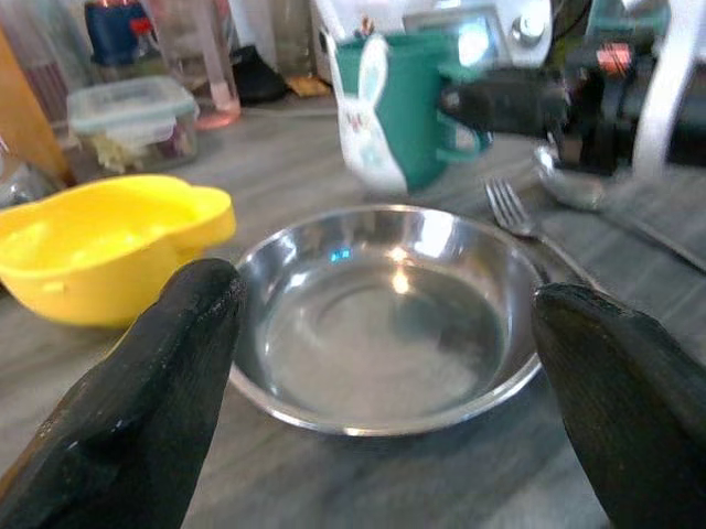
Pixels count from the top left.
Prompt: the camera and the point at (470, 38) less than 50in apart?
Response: yes

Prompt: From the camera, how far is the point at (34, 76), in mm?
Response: 472mm

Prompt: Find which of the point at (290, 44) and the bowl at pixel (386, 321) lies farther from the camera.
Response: the point at (290, 44)

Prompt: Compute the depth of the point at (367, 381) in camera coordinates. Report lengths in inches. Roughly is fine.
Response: 8in

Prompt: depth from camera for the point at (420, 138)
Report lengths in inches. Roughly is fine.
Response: 11in

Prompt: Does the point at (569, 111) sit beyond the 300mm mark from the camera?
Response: no

